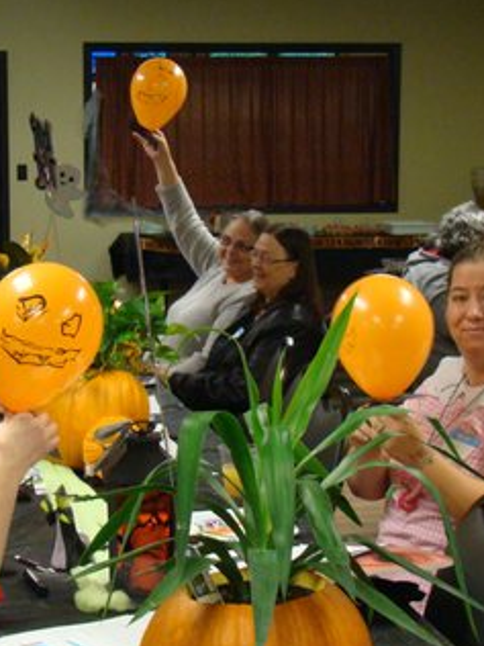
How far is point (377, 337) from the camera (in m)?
2.37
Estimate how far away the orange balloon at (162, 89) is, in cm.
496.1
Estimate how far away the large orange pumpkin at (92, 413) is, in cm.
300.0
